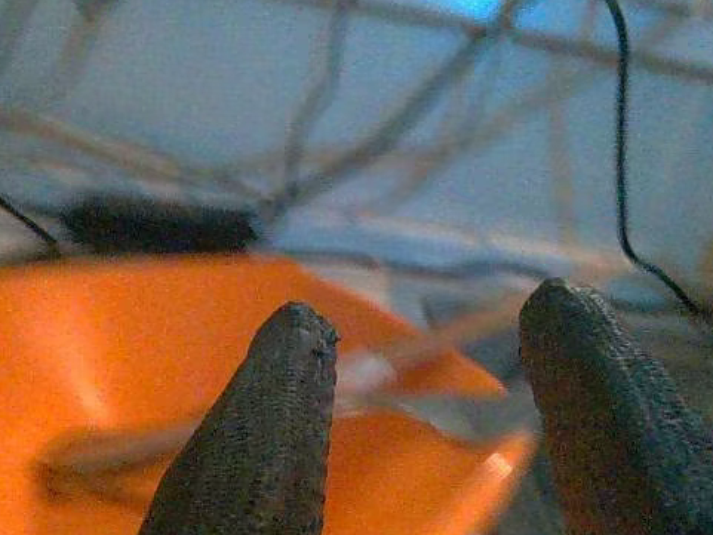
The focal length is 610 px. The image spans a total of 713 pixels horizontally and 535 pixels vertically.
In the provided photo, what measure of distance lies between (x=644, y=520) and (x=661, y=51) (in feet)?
1.515

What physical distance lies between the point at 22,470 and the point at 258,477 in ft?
0.593

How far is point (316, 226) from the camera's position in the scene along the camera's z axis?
0.499 meters

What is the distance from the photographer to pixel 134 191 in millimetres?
484

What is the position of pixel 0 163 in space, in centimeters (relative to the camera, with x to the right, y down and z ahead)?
(-27.5, -8.0, 47.7)

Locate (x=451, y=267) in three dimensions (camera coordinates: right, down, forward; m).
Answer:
(0.080, 0.001, 0.507)

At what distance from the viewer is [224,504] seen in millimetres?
61

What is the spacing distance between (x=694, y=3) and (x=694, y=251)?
19.7cm

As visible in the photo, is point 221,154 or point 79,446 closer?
point 79,446

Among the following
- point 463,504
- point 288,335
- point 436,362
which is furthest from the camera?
point 436,362

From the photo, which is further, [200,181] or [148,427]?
[200,181]

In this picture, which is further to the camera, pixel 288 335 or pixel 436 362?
pixel 436 362

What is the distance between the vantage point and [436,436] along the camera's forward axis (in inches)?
6.85

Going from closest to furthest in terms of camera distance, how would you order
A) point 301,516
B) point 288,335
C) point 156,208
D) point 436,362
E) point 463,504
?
1. point 301,516
2. point 288,335
3. point 463,504
4. point 436,362
5. point 156,208

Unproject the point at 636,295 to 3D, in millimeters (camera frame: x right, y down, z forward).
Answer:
(241, 25, 505)

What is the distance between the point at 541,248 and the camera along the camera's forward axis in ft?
1.668

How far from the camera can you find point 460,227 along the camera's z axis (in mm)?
507

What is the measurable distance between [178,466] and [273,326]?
3.1cm

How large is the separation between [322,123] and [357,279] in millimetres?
122

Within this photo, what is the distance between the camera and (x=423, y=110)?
462 mm

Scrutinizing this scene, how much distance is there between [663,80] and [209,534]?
49.0cm

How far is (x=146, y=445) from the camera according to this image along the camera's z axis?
21.2cm

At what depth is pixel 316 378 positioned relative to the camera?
0.084 metres
